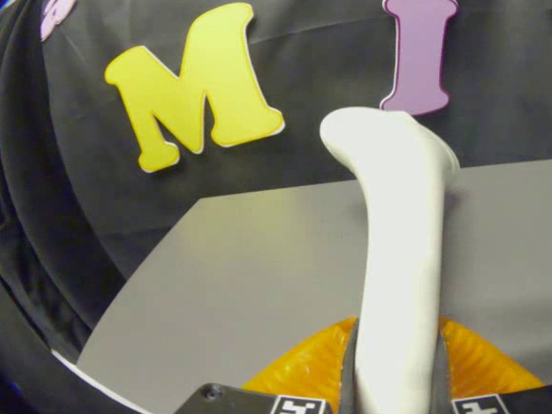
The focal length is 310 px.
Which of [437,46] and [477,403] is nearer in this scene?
[477,403]

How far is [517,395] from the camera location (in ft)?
0.16

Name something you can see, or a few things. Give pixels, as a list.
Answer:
- white garment steamer (395, 270)

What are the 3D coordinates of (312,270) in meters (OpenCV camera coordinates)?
(0.025, 0.054, 0.227)

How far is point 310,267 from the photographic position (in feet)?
0.76

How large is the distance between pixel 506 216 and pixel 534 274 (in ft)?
0.25

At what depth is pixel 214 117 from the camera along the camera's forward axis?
1.933 ft

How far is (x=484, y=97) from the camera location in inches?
17.49

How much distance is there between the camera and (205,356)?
0.597 feet

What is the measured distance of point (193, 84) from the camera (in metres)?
0.55

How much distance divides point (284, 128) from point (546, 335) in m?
0.56

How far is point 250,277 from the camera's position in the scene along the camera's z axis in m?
0.24

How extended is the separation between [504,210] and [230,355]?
0.810ft

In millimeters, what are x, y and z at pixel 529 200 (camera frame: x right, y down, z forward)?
(212, -5, 195)

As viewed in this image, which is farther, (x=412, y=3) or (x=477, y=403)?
(x=412, y=3)

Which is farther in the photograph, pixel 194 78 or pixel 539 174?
pixel 194 78

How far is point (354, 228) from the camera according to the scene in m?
0.26

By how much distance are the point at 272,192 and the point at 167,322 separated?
0.725 ft
